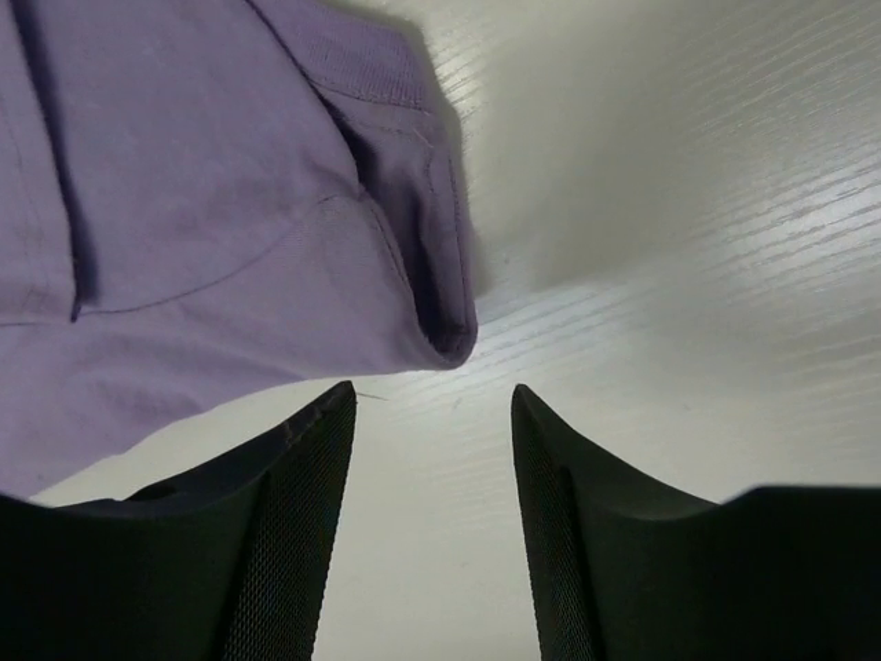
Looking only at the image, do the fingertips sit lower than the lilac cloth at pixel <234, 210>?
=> Yes
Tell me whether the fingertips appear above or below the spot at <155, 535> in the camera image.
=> Above
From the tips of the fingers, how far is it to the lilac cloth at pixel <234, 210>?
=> Around 0.090 m
